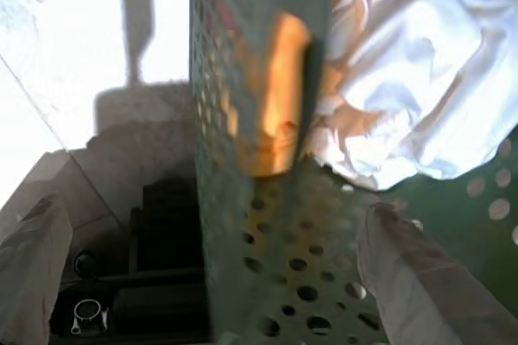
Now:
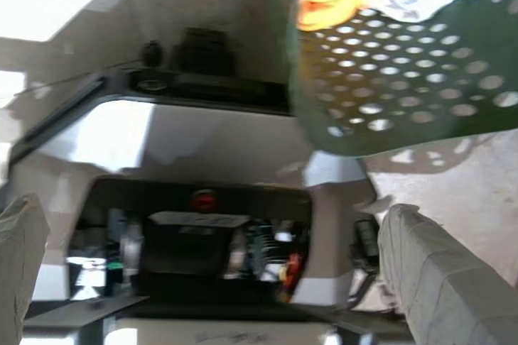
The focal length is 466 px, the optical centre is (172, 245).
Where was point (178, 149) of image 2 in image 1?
out of view
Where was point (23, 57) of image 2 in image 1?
out of view
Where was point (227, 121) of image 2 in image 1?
out of view
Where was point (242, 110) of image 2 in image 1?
[198, 341]
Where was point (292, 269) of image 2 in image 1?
out of view
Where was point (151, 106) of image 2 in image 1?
out of view
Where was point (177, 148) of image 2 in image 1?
out of view
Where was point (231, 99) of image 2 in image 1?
[183, 325]
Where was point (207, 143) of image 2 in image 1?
out of view
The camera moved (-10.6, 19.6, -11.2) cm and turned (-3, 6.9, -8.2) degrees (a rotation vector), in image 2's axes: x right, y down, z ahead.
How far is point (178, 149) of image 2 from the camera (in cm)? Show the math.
Match in image 1: out of view, so can't triangulate
Depth ≈ 50.9 cm
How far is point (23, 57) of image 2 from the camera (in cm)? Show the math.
Match in image 1: out of view, so can't triangulate
Depth ≈ 70.1 cm
